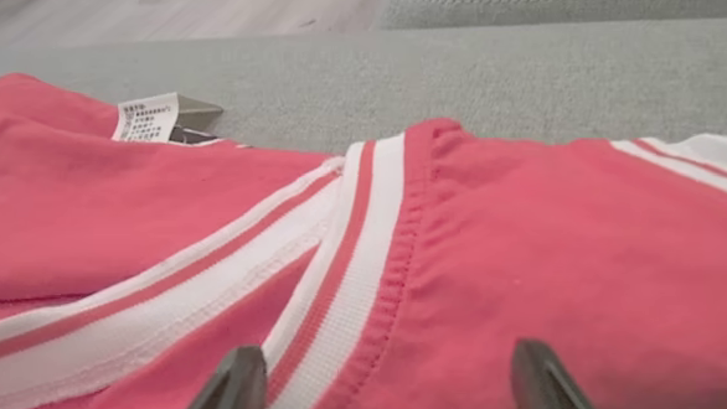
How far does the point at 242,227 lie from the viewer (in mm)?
155

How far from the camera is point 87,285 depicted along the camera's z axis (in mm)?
159

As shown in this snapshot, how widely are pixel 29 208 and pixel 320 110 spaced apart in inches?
4.38

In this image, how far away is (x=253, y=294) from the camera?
0.137 metres

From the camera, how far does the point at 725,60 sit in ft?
0.763

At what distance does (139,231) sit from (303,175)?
0.047m

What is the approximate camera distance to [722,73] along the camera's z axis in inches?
8.79

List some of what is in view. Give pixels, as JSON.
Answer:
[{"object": "striped band", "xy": [81, 338]}]

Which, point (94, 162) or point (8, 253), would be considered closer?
point (8, 253)

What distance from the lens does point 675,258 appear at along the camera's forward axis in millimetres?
121

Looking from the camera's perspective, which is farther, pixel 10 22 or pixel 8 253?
pixel 10 22

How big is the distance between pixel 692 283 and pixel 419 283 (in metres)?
0.053

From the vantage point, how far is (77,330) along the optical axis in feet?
0.452

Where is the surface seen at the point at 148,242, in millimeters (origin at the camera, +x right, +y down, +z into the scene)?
(-57, 10, 164)

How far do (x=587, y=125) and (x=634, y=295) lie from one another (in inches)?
3.93

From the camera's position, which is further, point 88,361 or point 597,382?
point 88,361

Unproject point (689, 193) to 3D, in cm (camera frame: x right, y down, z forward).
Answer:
(7.2, -0.2, 13.5)

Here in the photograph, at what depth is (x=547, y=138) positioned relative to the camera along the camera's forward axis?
0.664 feet
